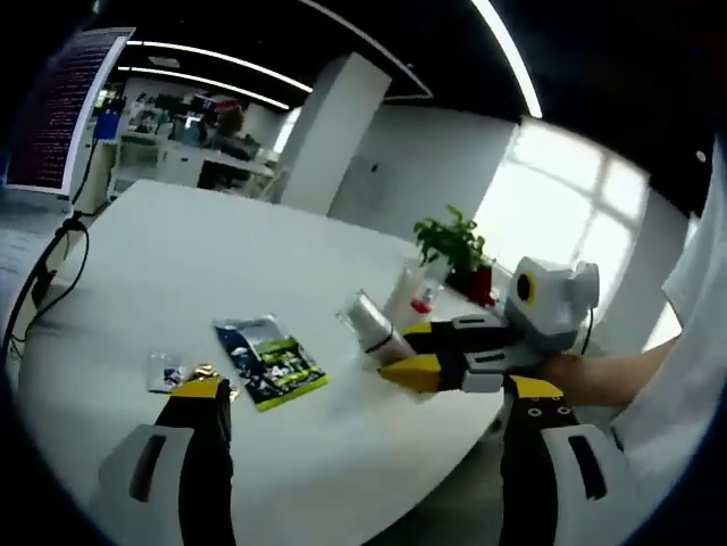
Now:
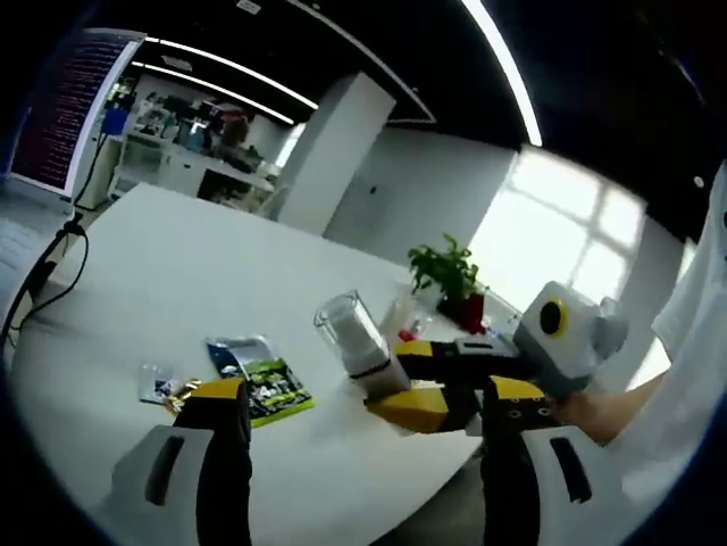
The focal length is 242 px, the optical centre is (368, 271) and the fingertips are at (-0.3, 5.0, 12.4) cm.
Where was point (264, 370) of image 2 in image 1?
[275, 349]
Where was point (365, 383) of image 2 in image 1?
[377, 356]
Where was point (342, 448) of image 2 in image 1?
[360, 423]
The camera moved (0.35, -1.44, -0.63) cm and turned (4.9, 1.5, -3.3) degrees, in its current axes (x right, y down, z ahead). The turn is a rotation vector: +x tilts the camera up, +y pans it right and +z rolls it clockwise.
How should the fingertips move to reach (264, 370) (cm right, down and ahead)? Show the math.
Same point in image 1: (275, 349)
Lens distortion: too large to triangulate
Estimated depth ~ 31.8 cm
Right of the camera ~ -15.7 cm
Down from the camera ~ 14.9 cm
Offset = (right, down, depth) - fingertips = (-15.7, 14.9, 31.8) - (-0.3, 5.0, 12.4) = (-15.4, 9.9, 19.4) cm
Is that point where the fingertips would close? no
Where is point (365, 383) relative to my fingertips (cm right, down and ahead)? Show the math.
Same point in image 1: (377, 356)
Lens distortion: too large to triangulate
Estimated depth ~ 13.5 cm
Right of the camera ~ -0.2 cm
Down from the camera ~ 6.8 cm
Offset = (right, down, depth) - fingertips = (-0.2, 6.8, 13.5) - (-0.3, 5.0, 12.4) = (0.1, 1.8, 1.1) cm
Is that point where the fingertips would close? maybe
